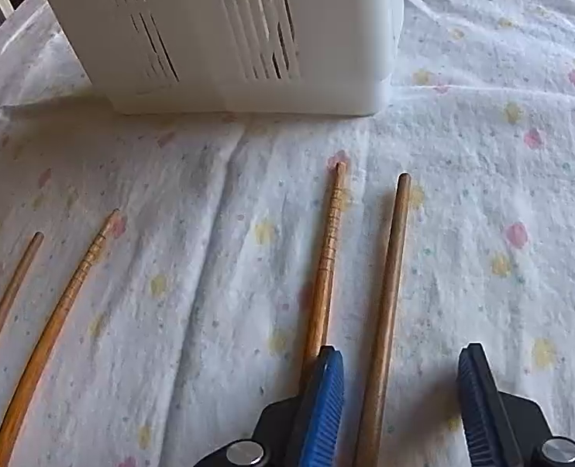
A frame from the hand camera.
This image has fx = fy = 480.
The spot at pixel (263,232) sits 160 millimeters from the camera.
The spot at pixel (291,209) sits 162 millimeters from the camera.
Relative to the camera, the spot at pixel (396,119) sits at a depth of 175 millimeters.
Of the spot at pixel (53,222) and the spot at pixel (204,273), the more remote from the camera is the spot at pixel (53,222).
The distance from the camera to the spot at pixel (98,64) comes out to 190 millimeters.
